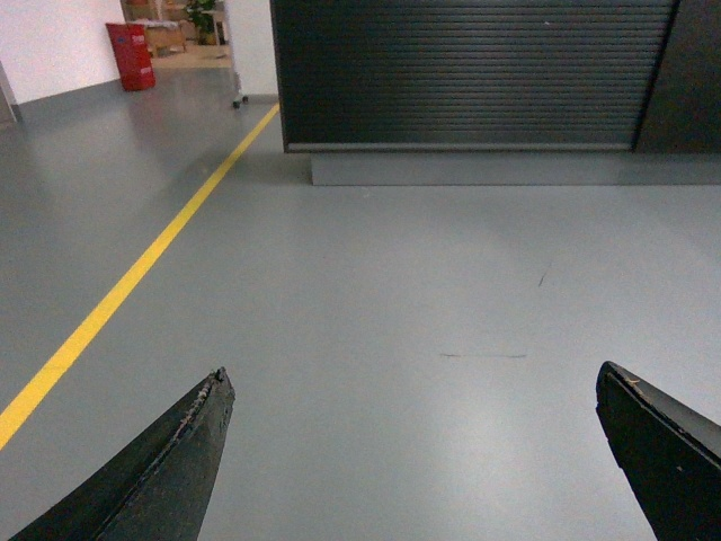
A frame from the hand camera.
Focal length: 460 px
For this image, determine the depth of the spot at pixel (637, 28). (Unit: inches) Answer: approximately 58.8 in
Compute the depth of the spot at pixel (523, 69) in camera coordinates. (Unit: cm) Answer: approximately 155.7 cm
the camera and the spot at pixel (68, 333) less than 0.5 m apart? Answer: no
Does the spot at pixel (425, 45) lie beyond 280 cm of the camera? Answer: no
